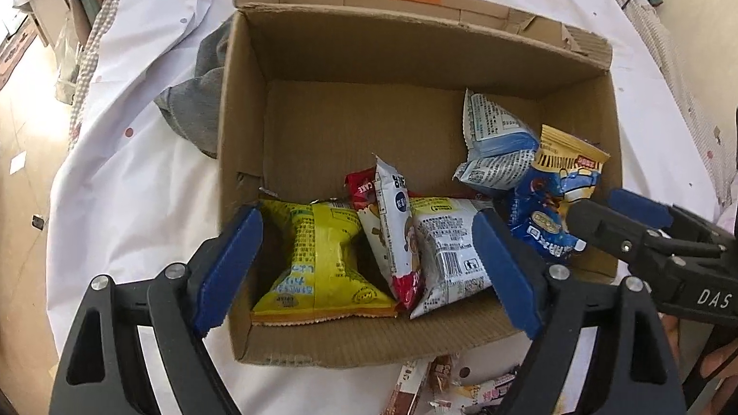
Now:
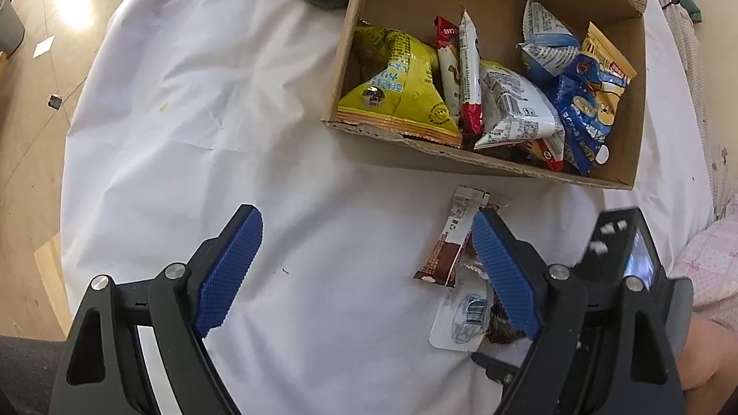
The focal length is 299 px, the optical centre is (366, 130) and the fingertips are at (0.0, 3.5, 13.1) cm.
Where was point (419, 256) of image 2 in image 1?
[379, 404]
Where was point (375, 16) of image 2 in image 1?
[282, 182]
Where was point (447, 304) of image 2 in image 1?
out of view
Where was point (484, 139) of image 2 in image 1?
[419, 310]
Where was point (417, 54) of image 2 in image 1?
[331, 228]
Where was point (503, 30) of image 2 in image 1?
[442, 141]
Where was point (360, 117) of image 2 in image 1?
[280, 317]
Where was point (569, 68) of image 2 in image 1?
[523, 183]
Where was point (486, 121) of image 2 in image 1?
[425, 277]
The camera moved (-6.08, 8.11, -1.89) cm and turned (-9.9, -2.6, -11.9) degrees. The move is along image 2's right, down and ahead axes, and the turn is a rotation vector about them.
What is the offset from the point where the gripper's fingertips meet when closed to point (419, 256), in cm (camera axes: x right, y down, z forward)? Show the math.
Match in image 1: (379, 404)
Lens distortion: too large to triangulate
Estimated depth: about 20.8 cm
Right of the camera: about 4.0 cm
Down from the camera: about 9.5 cm
From the fingertips = (right, down, depth) - fingertips = (4.0, 9.5, 20.8) - (0.0, 3.5, 13.1) = (4.0, 6.0, 7.7) cm
Between the fingers? no
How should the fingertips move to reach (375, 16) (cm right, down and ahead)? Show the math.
Match in image 1: (282, 182)
Lens distortion: small
Corrected for the turn = (282, 182) rotated by (9.9, 2.6, 11.9) degrees = (294, 113)
Shift in y = 113 - 16 = 97 px
Pixels from centre = 113 - 130 = -17 px
Depth = (focal length * move down - pixels from centre * move ahead) / shift = (299 * 8.11 - (-17) * (-1.89)) / 97 = (2424.89 - 32.13) / 97 = 2392.76 / 97 = 24.7 cm
Right of the camera: about 0.8 cm
Down from the camera: about -9.9 cm
From the fingertips = (right, down, depth) - fingertips = (0.8, -9.9, 24.7) - (0.0, 3.5, 13.1) = (0.8, -13.4, 11.6) cm
Between the fingers? no
